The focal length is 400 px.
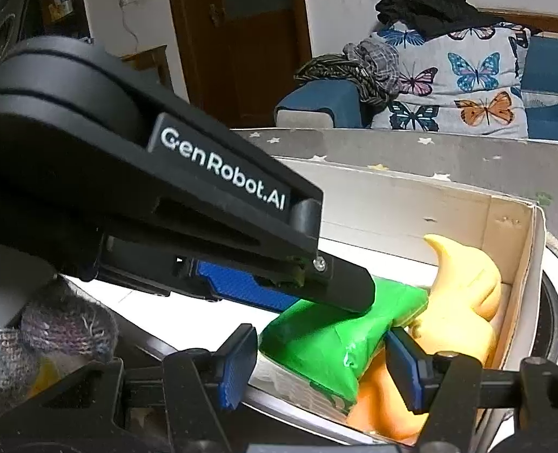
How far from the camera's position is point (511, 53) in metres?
1.259

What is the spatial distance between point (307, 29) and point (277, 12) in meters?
0.325

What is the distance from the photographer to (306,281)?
12.8 centimetres

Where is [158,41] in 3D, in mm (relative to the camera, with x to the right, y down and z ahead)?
(-799, -1188, 2317)

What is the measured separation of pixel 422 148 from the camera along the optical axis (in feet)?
1.571

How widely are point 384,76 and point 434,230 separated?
1.316 metres

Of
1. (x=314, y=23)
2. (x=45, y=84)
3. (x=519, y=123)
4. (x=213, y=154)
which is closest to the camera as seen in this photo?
(x=45, y=84)

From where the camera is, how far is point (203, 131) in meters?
0.078

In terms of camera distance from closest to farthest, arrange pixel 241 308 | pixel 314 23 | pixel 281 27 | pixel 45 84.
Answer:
pixel 45 84, pixel 241 308, pixel 314 23, pixel 281 27

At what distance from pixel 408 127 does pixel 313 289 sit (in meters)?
1.429

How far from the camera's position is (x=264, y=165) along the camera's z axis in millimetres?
91

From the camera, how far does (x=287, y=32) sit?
6.971 ft

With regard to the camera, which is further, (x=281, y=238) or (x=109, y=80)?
(x=281, y=238)

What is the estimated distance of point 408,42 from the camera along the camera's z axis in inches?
55.77

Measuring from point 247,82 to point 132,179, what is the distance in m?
2.506

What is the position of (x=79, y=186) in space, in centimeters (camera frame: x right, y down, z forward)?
(-4.1, -0.8, 7.5)

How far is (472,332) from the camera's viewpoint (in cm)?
17.2

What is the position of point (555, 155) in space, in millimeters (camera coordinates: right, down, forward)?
(345, -94, 415)

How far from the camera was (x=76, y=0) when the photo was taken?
2496 mm

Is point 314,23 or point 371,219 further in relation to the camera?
point 314,23

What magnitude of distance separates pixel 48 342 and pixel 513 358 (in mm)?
156

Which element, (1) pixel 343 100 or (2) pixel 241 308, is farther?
(1) pixel 343 100

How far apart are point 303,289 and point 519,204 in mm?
171
